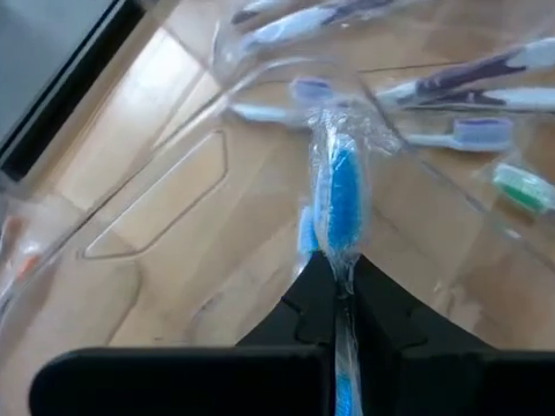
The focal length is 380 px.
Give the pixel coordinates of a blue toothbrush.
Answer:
(337, 191)

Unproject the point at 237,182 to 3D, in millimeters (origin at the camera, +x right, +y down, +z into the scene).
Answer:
(-26, -17, 249)

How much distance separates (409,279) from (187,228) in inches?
5.58

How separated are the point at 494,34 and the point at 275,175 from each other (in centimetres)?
16.3

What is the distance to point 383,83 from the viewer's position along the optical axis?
236 millimetres

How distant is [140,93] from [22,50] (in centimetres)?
13.9

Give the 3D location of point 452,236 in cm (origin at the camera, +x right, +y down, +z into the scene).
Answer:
(9.4, 1.5, 19.6)

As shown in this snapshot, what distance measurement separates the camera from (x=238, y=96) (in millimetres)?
269

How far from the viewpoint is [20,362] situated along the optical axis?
24.9 cm

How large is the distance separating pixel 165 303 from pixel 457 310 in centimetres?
16.8

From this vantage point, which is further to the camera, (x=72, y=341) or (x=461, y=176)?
(x=72, y=341)

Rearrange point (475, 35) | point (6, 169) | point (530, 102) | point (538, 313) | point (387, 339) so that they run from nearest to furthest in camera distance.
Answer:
point (387, 339) < point (538, 313) < point (530, 102) < point (475, 35) < point (6, 169)

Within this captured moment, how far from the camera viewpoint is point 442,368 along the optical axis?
4.1cm

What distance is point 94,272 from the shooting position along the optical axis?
10.16 inches

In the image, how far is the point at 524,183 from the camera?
182mm

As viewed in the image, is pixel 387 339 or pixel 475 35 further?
pixel 475 35

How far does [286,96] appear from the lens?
0.827 ft

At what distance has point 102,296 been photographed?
0.25 meters
